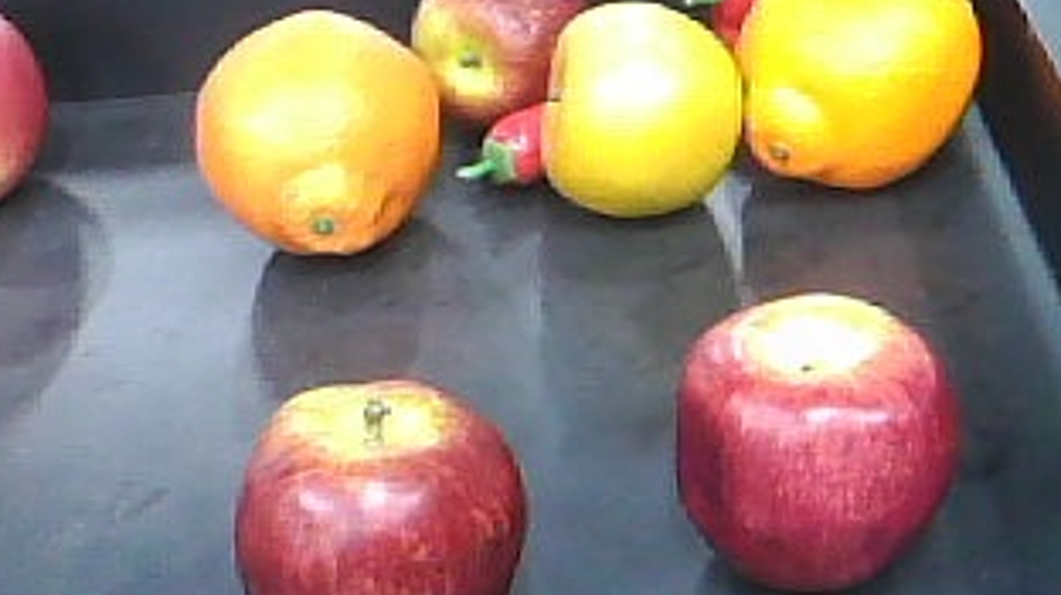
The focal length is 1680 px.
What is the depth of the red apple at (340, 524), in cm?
43.6
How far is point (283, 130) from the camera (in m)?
0.63
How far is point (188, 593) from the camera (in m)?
0.51
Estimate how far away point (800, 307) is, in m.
0.47
